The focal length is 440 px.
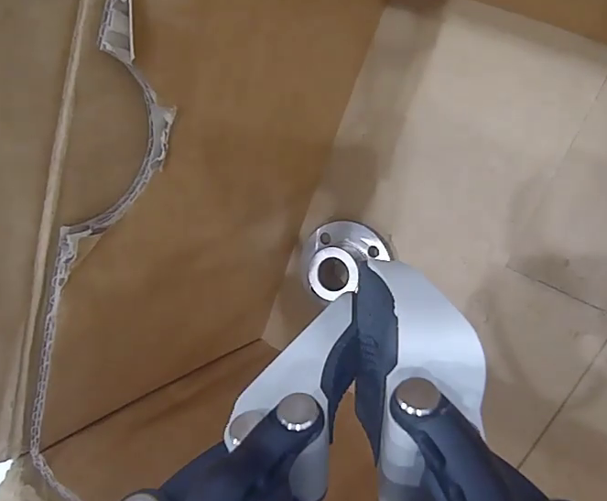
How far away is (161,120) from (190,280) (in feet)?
0.24

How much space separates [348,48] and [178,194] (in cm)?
11.7

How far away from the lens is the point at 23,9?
0.341 ft

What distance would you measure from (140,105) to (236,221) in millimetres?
76

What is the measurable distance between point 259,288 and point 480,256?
12.3cm

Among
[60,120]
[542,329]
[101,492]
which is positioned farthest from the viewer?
[542,329]

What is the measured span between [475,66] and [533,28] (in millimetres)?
31

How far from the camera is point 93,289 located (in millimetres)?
150

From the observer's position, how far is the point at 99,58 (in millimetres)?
120

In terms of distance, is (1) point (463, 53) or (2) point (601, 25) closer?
(2) point (601, 25)

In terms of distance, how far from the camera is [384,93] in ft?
0.79

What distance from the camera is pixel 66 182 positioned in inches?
5.04

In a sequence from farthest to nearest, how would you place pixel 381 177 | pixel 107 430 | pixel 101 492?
1. pixel 381 177
2. pixel 107 430
3. pixel 101 492

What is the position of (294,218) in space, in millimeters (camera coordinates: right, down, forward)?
(-6, -17, 255)

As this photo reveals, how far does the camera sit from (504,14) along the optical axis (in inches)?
8.16

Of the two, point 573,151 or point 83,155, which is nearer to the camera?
point 83,155

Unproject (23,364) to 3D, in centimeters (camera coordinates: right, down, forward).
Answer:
(-8.5, 3.5, 14.1)

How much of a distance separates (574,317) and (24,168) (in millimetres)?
227

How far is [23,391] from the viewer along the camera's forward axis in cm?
14.4

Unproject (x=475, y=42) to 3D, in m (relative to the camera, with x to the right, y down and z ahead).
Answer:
(0.083, -0.102, 0.215)

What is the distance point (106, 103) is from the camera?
12.7cm

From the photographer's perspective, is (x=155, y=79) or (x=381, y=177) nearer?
(x=155, y=79)

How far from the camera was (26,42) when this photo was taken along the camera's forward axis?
0.11 m
